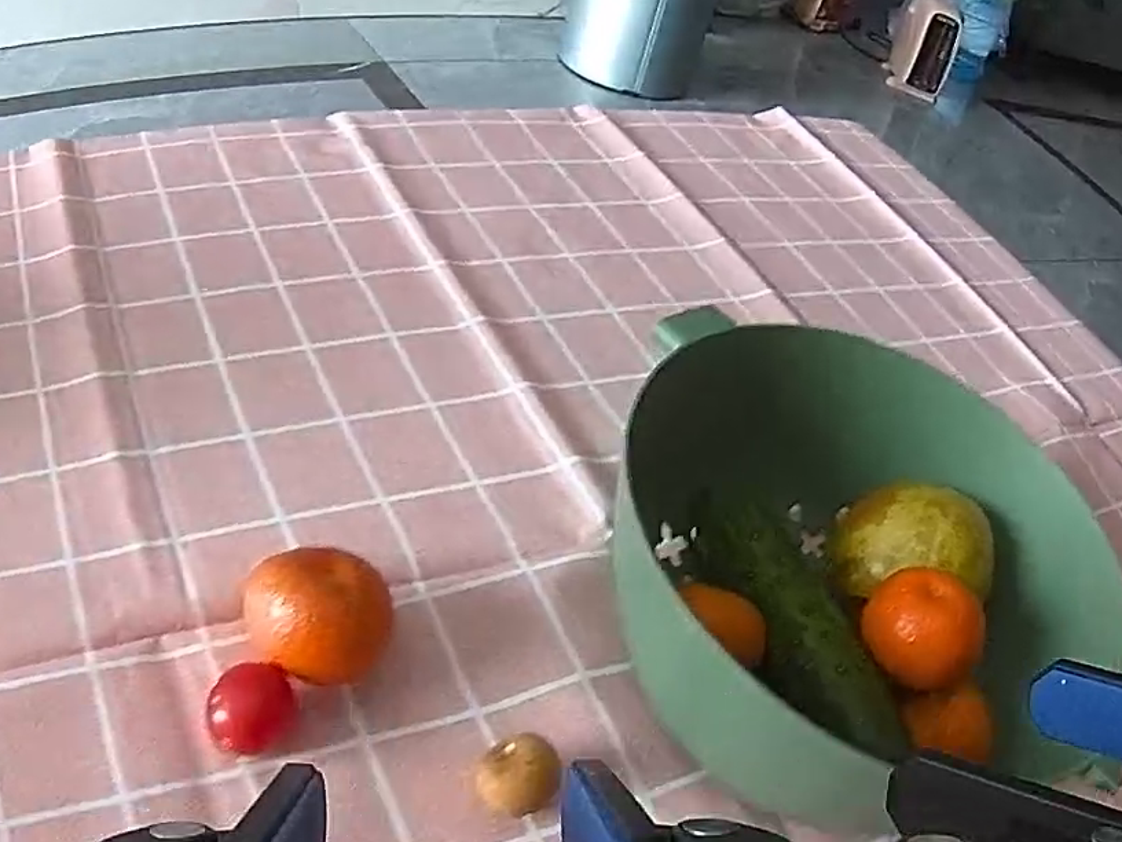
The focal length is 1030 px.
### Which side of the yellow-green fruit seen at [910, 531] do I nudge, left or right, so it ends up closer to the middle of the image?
right

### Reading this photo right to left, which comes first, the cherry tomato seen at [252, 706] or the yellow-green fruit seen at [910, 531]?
the yellow-green fruit

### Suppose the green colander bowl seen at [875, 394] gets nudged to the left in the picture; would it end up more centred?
yes

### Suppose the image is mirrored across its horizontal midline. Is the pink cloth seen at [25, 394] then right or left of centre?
left

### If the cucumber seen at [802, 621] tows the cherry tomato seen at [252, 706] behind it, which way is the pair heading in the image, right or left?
right

